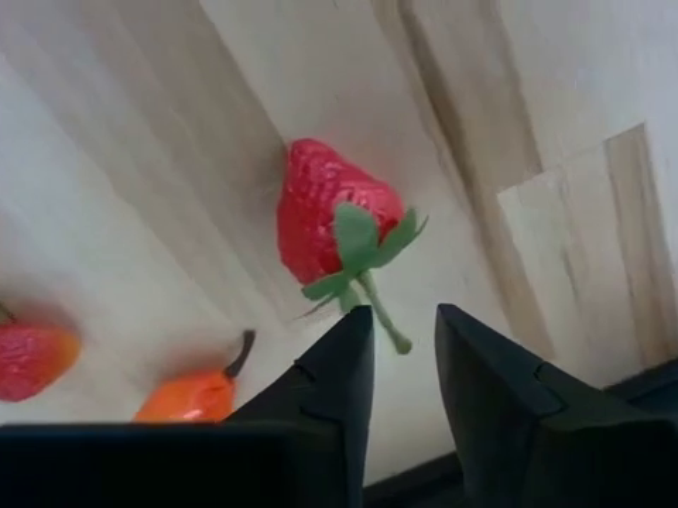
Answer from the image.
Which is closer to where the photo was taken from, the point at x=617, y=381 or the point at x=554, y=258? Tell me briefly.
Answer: The point at x=554, y=258 is in front.
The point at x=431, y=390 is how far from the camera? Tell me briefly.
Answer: Somewhere near 16.1 cm.
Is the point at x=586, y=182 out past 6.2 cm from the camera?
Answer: yes
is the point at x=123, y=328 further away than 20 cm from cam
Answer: no
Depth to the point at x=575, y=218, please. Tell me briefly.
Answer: Roughly 13.0 cm.
